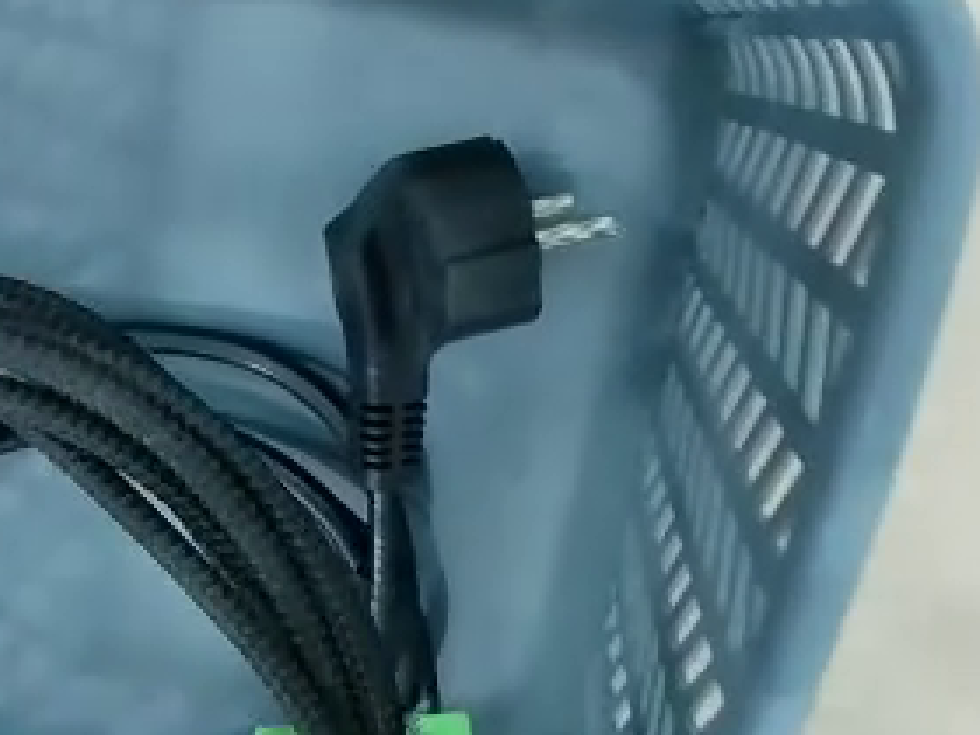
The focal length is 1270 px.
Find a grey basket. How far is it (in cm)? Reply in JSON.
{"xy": [82, 26], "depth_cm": 25.7}
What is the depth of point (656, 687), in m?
0.21
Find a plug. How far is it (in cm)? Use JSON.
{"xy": [439, 250], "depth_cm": 22.1}
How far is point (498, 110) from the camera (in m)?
0.25
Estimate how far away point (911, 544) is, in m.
0.28
